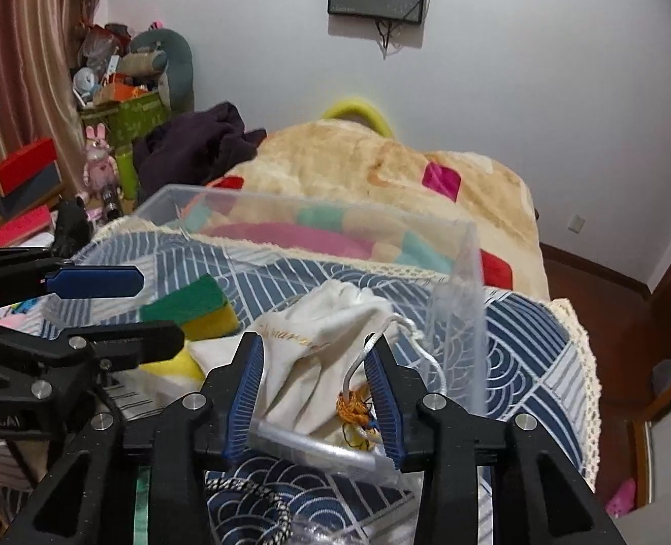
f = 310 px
<question>So which is further, the spot at (345, 72) or the spot at (200, 300)?</question>
<answer>The spot at (345, 72).</answer>
<question>depth from camera for the spot at (521, 398)</question>
<answer>17.0 cm.</answer>
<question>Need to know if the spot at (281, 438) is further from the camera than the spot at (378, 22).</question>
<answer>No.</answer>
